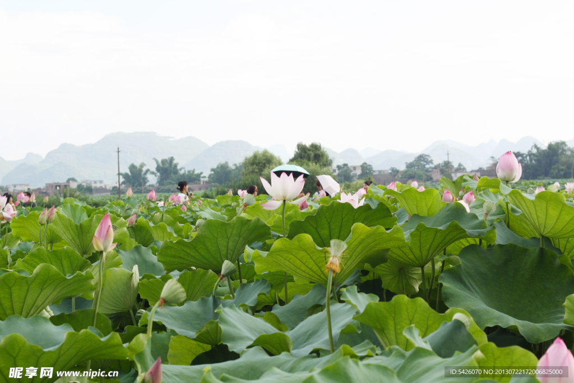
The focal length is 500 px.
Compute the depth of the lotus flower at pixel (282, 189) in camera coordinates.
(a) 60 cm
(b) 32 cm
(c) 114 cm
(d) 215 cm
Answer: (d) 215 cm
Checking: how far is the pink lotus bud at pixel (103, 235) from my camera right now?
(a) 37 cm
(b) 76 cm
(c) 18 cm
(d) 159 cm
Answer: (d) 159 cm
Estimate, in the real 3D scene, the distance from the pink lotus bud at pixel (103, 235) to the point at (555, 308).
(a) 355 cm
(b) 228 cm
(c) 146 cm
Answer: (c) 146 cm
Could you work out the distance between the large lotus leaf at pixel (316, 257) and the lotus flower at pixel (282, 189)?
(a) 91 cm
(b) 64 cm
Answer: (b) 64 cm
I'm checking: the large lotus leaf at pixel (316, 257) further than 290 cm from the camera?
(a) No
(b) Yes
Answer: (a) No
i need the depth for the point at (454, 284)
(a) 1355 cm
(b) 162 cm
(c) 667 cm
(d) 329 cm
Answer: (b) 162 cm
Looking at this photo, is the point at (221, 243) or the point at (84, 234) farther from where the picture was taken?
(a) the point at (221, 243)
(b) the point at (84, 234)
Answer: (b) the point at (84, 234)
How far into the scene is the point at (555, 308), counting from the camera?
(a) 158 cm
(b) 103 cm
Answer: (a) 158 cm
